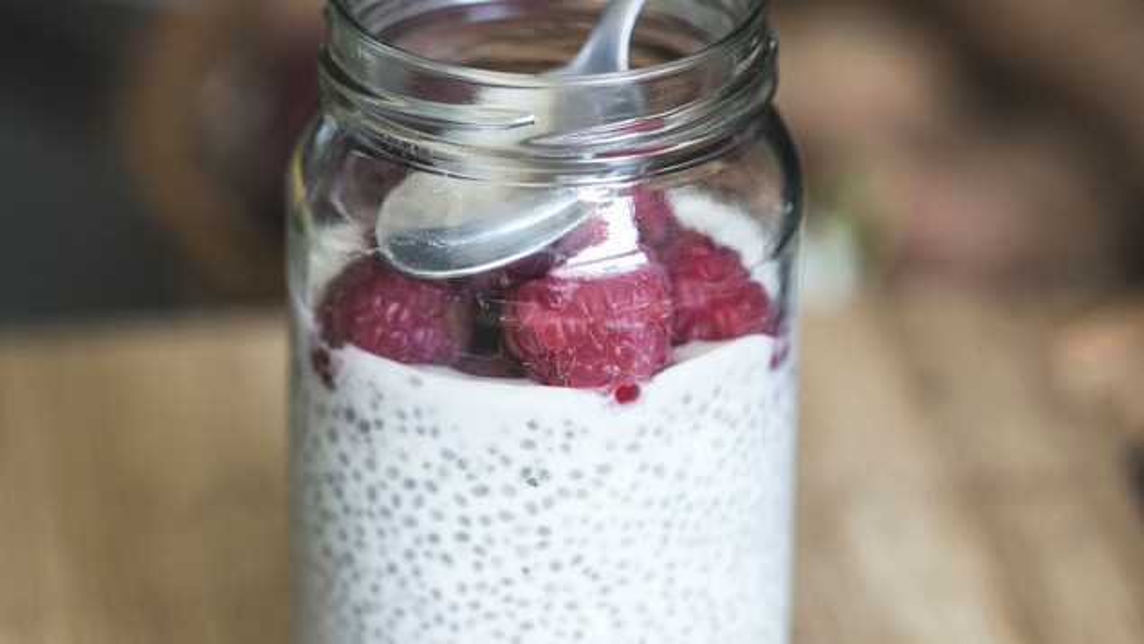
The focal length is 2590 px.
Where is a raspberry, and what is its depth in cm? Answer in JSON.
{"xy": [592, 327], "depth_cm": 33.0}
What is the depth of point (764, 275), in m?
0.349
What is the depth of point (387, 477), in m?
0.347
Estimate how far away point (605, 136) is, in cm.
32.6
